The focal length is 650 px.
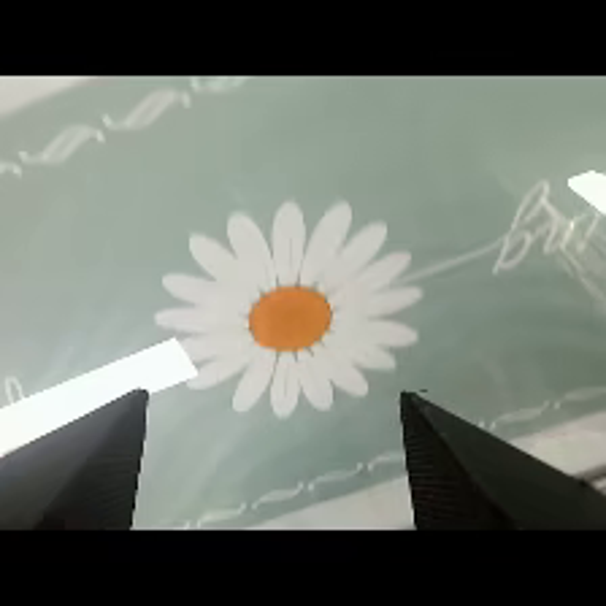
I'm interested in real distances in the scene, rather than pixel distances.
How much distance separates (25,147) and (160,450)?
0.165 m

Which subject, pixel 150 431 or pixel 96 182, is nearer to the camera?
pixel 96 182

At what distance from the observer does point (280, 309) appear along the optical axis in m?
0.290

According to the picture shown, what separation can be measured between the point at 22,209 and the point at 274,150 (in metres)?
0.100

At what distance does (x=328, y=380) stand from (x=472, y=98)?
14.3 cm

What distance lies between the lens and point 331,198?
0.861 feet

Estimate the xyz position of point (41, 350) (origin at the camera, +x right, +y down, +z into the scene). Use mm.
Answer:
(-107, 16, 288)

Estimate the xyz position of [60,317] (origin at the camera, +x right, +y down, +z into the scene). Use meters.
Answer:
(-0.095, 0.002, 0.280)

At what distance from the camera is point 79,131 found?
236 millimetres

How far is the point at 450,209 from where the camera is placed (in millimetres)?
271

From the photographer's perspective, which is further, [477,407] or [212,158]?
[477,407]

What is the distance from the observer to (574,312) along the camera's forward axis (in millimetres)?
309

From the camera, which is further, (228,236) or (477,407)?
(477,407)

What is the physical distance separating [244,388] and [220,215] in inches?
3.64

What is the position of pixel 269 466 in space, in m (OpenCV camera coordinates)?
(-0.007, 0.082, 0.348)

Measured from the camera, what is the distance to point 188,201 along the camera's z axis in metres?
0.256

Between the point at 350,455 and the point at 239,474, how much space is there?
2.38 inches

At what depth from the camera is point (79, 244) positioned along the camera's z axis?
10.30 inches

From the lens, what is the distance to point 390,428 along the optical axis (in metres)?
0.341

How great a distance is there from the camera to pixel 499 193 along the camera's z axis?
269 millimetres
